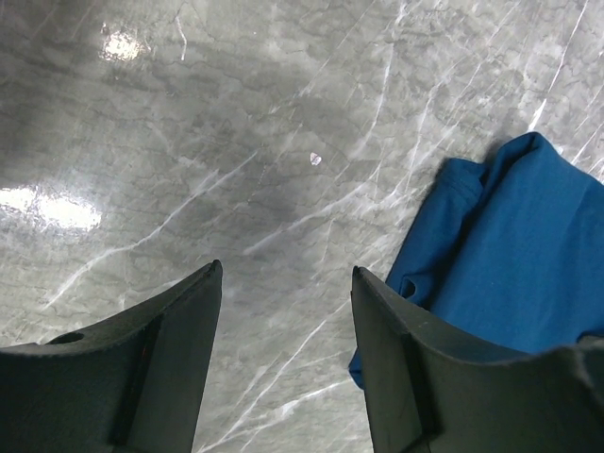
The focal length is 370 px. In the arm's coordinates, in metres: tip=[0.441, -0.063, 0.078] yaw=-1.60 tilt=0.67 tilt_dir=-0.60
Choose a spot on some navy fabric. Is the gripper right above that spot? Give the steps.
Navy fabric: at (502, 252)
Where the gripper would land: (246, 225)
Offset right in the image ≈ 0.156 m
Offset up in the image ≈ -0.025 m
Image right, in the arm's axes = (cos(yaw), sin(yaw)) = (cos(-1.60), sin(-1.60)) = (-0.029, -1.000)
Image up, in the arm's axes = (-sin(yaw), cos(yaw)) = (1.000, -0.029)
Move = offset right × image right + offset up × image up = 0.156 × (-0.029, -1.000) + (-0.025) × (1.000, -0.029) = (-0.030, -0.155) m
Target = tip + move = (0.441, -0.063) + (-0.030, -0.155) = (0.411, -0.218) m
Distance to move = √((-0.030)² + (-0.155)²) = 0.158 m
Lined up (within 0.02 m)? 0.158 ≥ 0.02, so no
